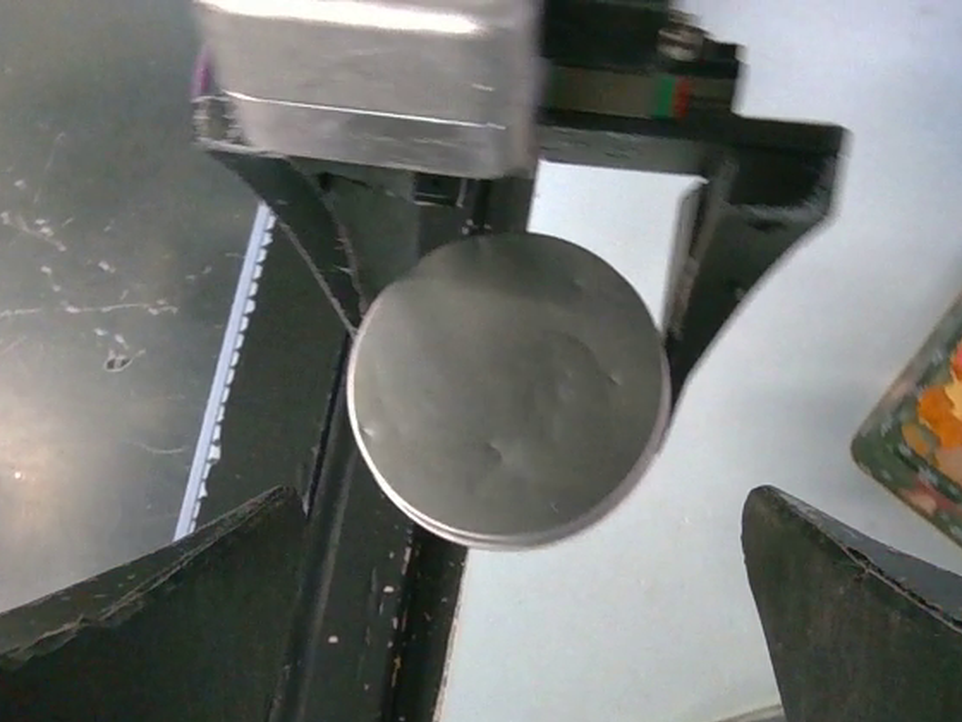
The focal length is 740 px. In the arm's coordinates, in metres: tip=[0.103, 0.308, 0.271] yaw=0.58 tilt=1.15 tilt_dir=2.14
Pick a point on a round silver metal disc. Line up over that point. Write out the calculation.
Round silver metal disc: at (509, 368)
Where the gripper would land: (518, 521)
Gap right in the image ≈ -0.002 m
Gap up in the image ≈ 0.039 m
Image right, in the arm's axes = (cos(yaw), sin(yaw)) = (cos(0.58), sin(0.58)) = (0.836, 0.548)
Image up, in the arm's axes = (-sin(yaw), cos(yaw)) = (-0.548, 0.836)
Move = gap right × image right + gap up × image up = -0.002 × (0.836, 0.548) + 0.039 × (-0.548, 0.836) = (-0.023, 0.032) m
New position = tip + move = (0.103, 0.308) + (-0.023, 0.032) = (0.080, 0.340) m
Distance to move = √((-0.023)² + 0.032²) = 0.039 m
Lined up before the move (within 0.02 m)? 0.039 ≥ 0.02, so no
